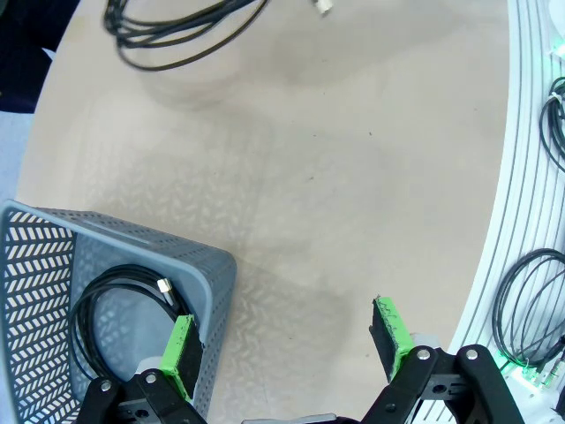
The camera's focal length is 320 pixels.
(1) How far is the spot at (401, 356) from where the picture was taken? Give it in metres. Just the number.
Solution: 0.096
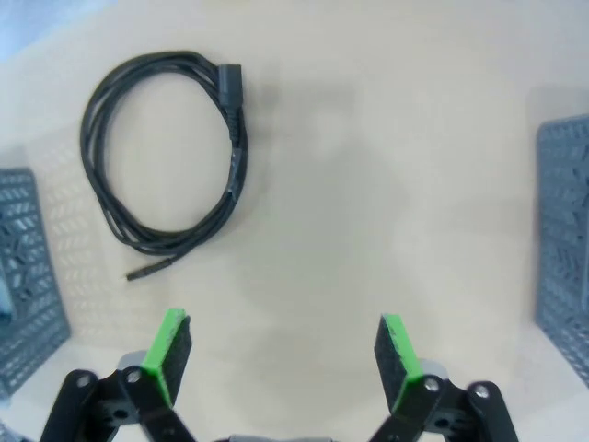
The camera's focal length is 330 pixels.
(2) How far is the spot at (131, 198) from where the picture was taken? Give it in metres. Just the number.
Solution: 0.270
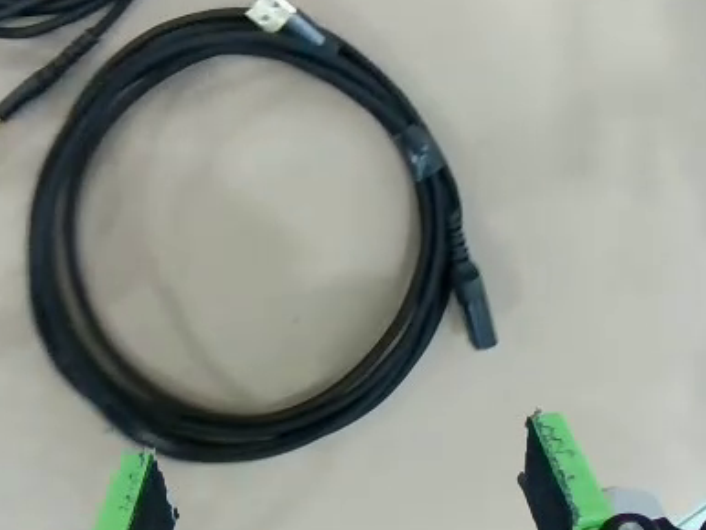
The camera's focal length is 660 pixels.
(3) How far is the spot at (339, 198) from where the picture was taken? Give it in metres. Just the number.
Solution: 0.254
